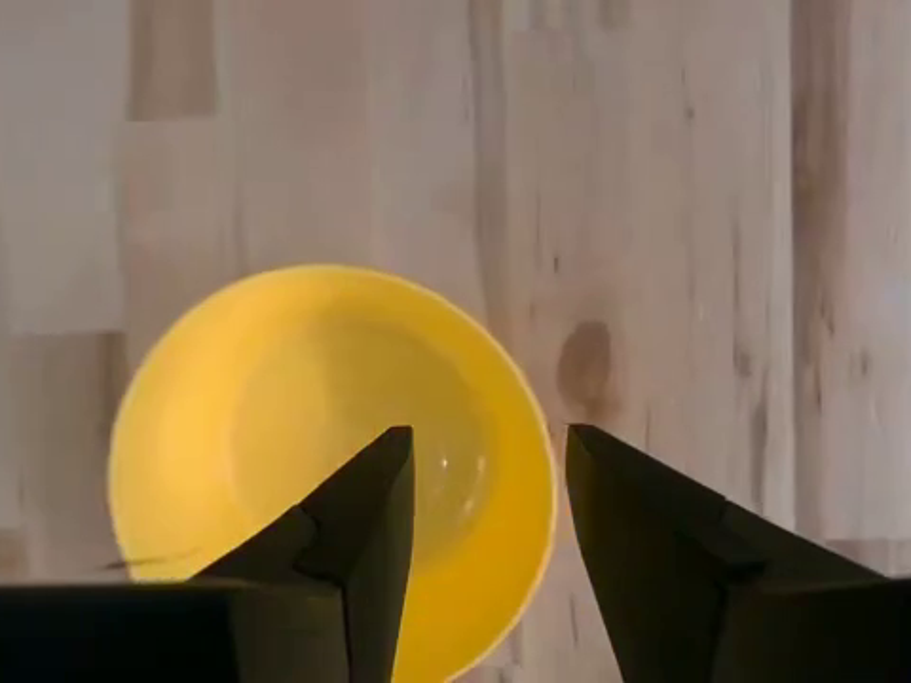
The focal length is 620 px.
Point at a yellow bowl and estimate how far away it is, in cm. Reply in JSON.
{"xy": [278, 418], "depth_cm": 21.1}
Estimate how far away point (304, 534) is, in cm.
6.6
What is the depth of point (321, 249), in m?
0.209
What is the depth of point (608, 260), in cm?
20.2
